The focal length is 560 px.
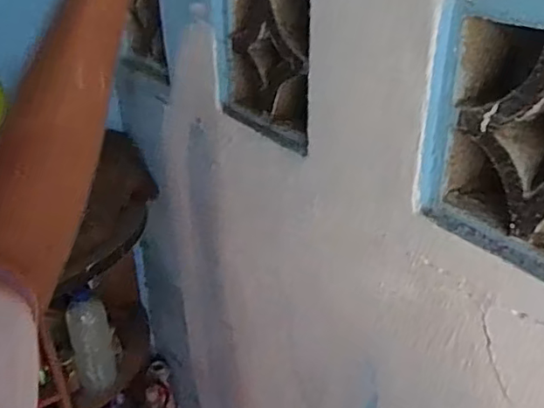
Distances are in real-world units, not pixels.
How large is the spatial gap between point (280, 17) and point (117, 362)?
724 millimetres

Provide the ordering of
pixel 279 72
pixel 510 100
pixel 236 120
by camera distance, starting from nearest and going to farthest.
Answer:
pixel 510 100
pixel 279 72
pixel 236 120

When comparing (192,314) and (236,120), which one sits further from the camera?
(192,314)

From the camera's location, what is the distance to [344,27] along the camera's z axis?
522 mm

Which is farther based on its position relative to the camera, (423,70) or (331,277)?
(331,277)

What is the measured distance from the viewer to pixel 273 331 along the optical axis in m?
0.828

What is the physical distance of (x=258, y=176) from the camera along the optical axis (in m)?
0.722

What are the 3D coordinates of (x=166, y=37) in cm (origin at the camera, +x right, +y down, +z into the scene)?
(-15.4, -24.3, 81.8)

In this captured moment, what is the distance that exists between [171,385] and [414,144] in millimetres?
1052

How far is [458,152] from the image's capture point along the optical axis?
483 mm

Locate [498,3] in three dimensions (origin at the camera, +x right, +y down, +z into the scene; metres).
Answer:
(0.160, -0.142, 0.397)

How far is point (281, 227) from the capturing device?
709 mm

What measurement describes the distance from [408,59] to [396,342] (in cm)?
28.8

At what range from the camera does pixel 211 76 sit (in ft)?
2.447

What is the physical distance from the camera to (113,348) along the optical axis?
1.078 m

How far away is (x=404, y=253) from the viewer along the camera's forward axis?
20.94 inches

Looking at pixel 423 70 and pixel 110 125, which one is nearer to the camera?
pixel 423 70

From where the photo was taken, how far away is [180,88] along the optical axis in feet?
2.733

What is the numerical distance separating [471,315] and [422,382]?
0.121m

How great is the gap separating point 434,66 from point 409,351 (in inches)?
11.19

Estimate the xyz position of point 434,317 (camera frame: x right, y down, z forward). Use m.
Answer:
(0.150, 0.105, 0.524)

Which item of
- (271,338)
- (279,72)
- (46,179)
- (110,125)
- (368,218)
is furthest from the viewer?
(110,125)

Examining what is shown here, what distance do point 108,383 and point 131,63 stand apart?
22.69 inches
